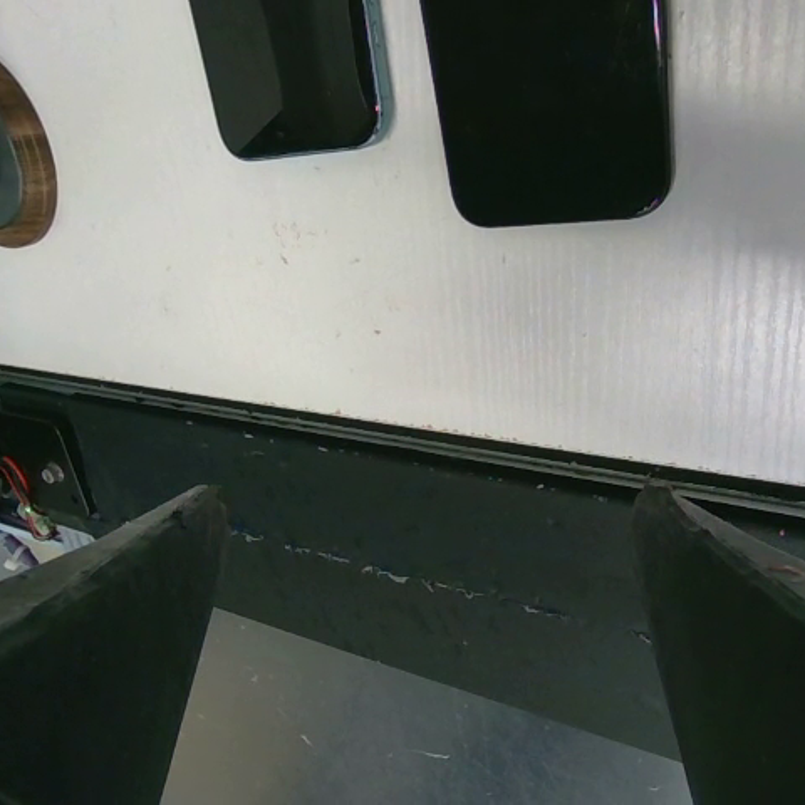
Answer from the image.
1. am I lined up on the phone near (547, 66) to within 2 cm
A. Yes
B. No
B
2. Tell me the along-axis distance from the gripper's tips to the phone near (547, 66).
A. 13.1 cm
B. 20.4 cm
A
